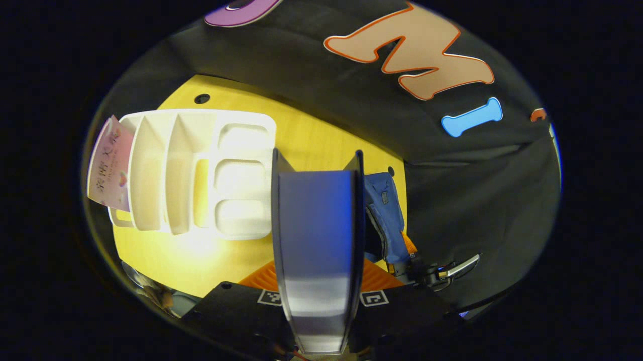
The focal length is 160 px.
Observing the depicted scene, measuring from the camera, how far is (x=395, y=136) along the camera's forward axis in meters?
0.539

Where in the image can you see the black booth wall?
[452, 175]

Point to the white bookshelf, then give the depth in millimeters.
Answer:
[201, 171], 340 millimeters

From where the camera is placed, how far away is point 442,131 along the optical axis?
40.8cm

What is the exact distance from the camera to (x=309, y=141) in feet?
1.756

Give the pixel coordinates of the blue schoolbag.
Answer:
[384,215]

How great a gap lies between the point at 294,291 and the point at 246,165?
0.229 metres

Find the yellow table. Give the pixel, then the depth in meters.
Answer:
(312,135), 0.543 meters

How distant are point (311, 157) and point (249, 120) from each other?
312 millimetres

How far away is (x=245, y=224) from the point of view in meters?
0.244

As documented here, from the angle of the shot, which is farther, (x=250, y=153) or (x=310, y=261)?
(x=250, y=153)

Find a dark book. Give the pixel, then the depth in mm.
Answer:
(317, 225), 71 mm

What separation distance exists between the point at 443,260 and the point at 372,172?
3.258 ft

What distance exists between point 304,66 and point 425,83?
0.280 meters

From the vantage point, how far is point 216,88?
377 mm

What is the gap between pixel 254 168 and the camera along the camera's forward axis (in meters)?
0.249

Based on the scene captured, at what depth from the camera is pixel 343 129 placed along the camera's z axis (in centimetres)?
61.5

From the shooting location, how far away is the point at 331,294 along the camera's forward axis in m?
0.068

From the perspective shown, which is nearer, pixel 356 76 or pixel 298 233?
pixel 298 233

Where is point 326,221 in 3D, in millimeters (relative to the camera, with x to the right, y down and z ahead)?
(2, 20, 71)

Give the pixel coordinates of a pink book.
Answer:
[107, 165]

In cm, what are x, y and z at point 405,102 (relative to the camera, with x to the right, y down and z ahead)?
(21.9, -24.1, 32.7)

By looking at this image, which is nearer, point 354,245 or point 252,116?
point 354,245
